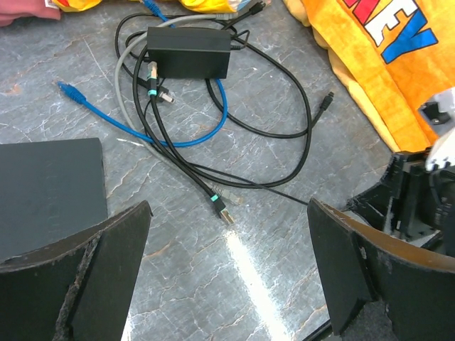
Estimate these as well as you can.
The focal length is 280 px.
1. If I widen the canvas only on the side opposite where the small black box-shaped switch at 188,52 lies relative to the gripper, do I extend the left or right edge?
right
2. A box must be placed so both the small bright-blue plug at 67,88 and the small black box-shaped switch at 188,52 are to its left in the image. Which one should it sit just beside, the small black box-shaped switch at 188,52 or the small bright-blue plug at 67,88?
the small black box-shaped switch
